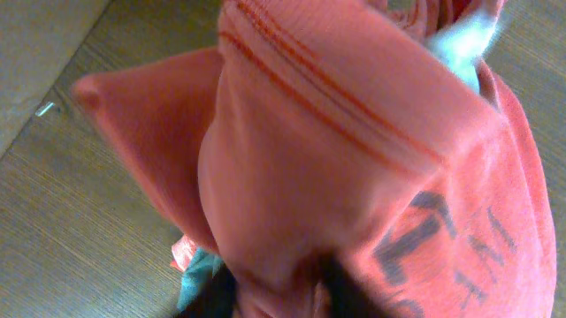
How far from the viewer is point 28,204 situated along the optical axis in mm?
260

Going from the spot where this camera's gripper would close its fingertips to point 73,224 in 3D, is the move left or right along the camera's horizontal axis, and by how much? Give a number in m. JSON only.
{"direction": "left", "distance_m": 0.190}

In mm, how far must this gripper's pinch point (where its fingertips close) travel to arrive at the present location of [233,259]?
19

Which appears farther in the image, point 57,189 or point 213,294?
point 57,189

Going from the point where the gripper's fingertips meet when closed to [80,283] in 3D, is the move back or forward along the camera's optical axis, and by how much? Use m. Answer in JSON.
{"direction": "forward", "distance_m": 0.159}

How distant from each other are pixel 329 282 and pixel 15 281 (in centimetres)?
32.2

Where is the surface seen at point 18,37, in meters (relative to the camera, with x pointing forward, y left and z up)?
(0.239, 0.223, 0.103)

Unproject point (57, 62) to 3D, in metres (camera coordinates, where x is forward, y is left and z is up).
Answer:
(0.263, 0.209, 0.090)

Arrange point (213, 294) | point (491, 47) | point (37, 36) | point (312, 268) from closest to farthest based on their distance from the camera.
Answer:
1. point (213, 294)
2. point (312, 268)
3. point (37, 36)
4. point (491, 47)

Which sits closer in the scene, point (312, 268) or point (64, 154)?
point (312, 268)

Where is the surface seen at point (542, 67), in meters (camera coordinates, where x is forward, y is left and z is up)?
(0.267, -0.243, 0.087)

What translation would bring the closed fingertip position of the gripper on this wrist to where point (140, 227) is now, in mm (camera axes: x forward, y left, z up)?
(162, 128, -27)

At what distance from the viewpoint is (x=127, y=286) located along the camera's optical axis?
0.253m

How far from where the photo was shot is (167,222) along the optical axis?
10.13 inches

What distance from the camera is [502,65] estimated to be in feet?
0.879

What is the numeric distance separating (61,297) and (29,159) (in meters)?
0.129

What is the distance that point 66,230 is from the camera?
0.258 m

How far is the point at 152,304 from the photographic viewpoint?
0.252m

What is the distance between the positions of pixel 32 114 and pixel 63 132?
0.034m

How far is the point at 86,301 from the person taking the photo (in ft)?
0.829

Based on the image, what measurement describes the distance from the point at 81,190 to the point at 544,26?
0.459 metres

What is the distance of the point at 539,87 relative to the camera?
0.872 ft

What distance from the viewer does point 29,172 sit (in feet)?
0.857

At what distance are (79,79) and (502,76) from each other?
39.8 cm

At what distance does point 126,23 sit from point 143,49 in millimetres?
31

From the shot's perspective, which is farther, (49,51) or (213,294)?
(49,51)

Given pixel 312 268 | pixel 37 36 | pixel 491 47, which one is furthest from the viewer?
pixel 491 47
